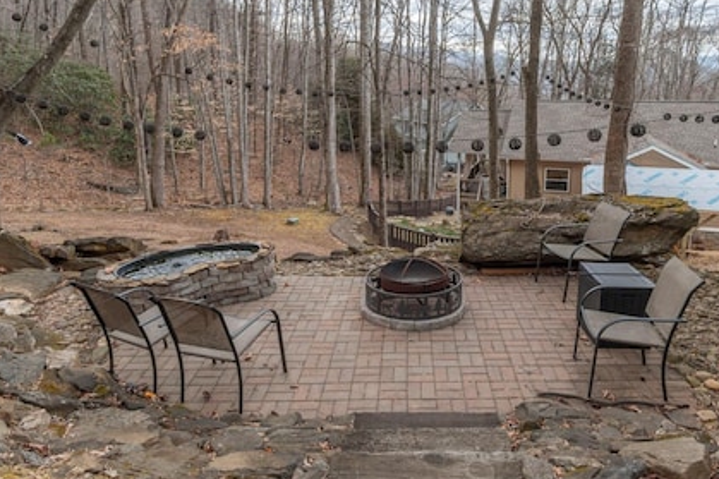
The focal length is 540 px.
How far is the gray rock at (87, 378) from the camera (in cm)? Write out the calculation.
Edges: (57, 373), (111, 380)
True size ~ 35.0 cm
Apparent size = sqrt((111 - 57)**2 + (380 - 373)**2) = 54 px
Distance from the camera = focal length * true size / apparent size = 540 * 35.0 / 54 = 350.0 cm
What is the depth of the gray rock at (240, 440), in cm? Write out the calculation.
Edges: (209, 443), (264, 435)
True size ~ 29.1 cm
Apparent size = sqrt((264 - 209)**2 + (443 - 435)**2) = 56 px
Distance from the camera = focal length * true size / apparent size = 540 * 29.1 / 56 = 280.6 cm
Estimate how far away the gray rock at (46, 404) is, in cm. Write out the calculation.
Edges: (13, 394), (79, 408)
True size ~ 38.0 cm
Apparent size = sqrt((79 - 13)**2 + (408 - 394)**2) = 67 px
Distance from the camera = focal length * true size / apparent size = 540 * 38.0 / 67 = 306.3 cm
